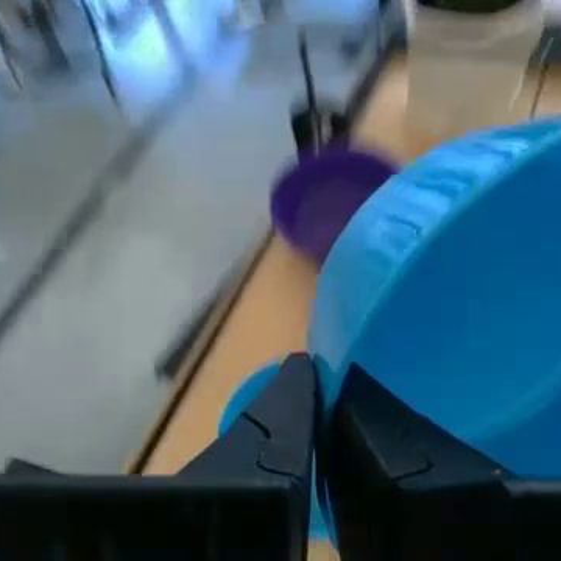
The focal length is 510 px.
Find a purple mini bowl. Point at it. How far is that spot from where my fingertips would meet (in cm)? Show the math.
Where the fingertips would meet: pixel (317, 374), depth: about 11.0 cm
Purple mini bowl: pixel (331, 181), depth: about 47.2 cm
Ahead = object depth - fingertip depth = 47.2 - 11.0 = 36.2 cm
Right of the fingertips: about 4.6 cm
Down from the fingertips: about -11.6 cm
Distance = sqrt(ahead^2 + right^2 + down^2) = sqrt(36.2^2 + 4.6^2 + (-11.6)^2) = 38.3 cm
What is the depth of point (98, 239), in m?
1.899
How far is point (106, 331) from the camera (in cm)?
163.6
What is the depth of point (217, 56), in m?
2.437
